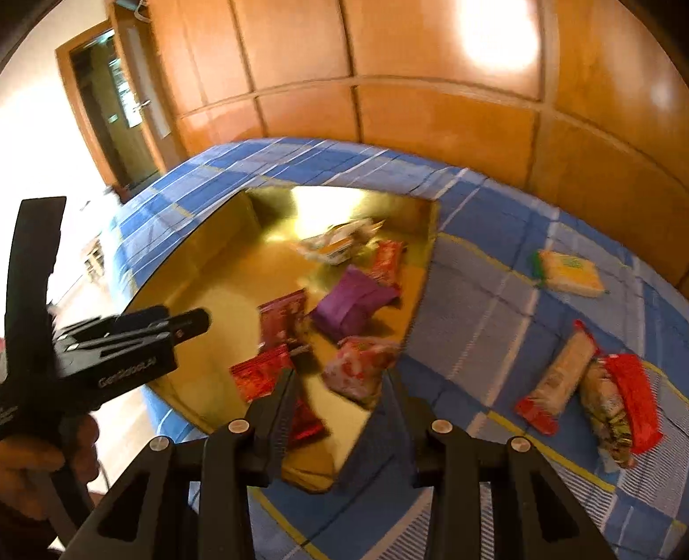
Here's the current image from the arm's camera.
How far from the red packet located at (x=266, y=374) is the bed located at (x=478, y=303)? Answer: ~20.0cm
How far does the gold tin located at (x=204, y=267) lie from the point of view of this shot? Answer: ~33.1cm
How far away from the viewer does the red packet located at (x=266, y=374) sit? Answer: ~18.8cm
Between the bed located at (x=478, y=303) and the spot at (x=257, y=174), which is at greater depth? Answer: the spot at (x=257, y=174)
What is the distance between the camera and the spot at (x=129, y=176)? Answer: ~293.4cm
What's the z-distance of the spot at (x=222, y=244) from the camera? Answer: ~35.4cm
